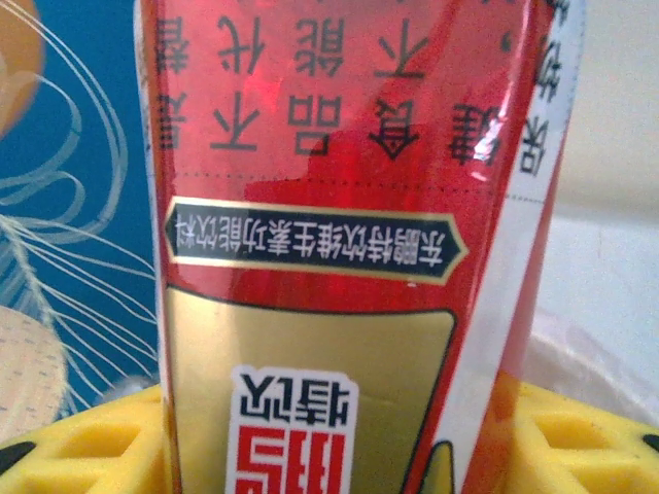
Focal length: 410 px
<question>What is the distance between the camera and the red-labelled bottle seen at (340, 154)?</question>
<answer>0.055 m.</answer>
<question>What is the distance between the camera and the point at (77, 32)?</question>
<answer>0.275 m.</answer>
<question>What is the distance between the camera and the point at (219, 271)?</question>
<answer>0.056 m.</answer>
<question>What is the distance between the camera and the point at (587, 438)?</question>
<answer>0.066 m.</answer>
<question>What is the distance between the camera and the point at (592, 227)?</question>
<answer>0.593 m.</answer>
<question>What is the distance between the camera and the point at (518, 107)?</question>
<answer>0.054 m.</answer>
